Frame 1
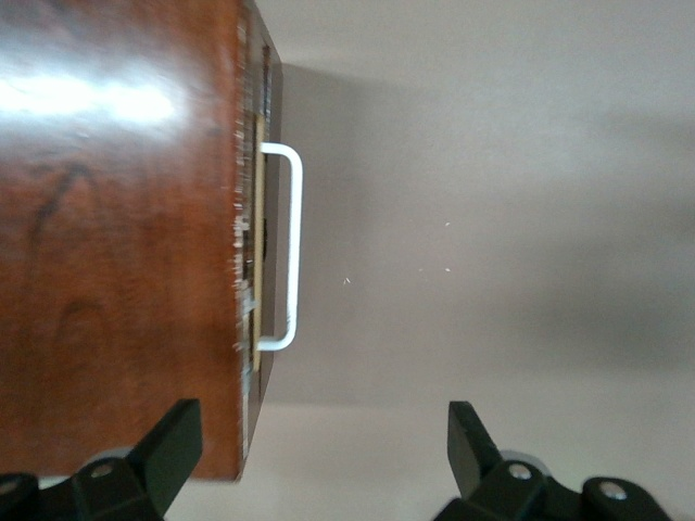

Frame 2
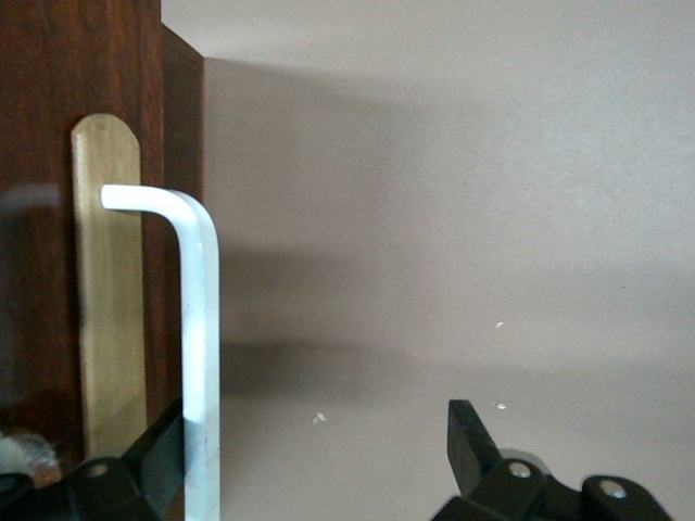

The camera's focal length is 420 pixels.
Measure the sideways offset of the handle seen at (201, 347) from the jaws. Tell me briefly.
Something like 0.036 meters to the left.
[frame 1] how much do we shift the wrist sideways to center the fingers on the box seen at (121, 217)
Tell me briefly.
My estimate is 0.136 meters to the left.
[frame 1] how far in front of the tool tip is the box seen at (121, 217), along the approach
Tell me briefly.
About 0.110 meters.
